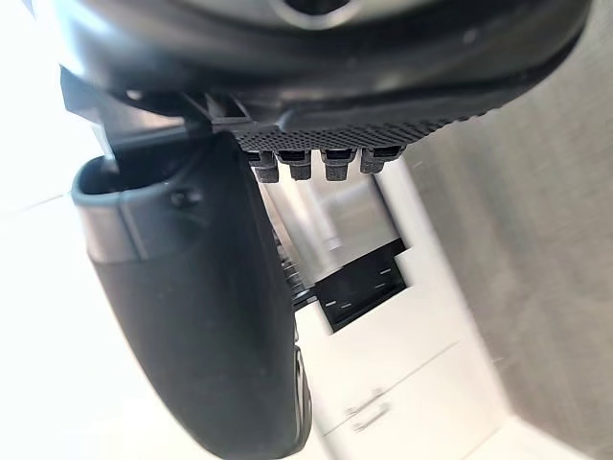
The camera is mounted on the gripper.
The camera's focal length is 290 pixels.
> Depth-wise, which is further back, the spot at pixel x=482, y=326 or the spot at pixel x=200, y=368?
spot at pixel x=482, y=326
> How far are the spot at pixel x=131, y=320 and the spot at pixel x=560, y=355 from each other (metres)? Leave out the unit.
1.162
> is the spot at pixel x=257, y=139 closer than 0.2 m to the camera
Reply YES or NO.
YES
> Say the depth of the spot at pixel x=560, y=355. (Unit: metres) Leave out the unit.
0.851
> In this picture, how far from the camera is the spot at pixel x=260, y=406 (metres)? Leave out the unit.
0.061
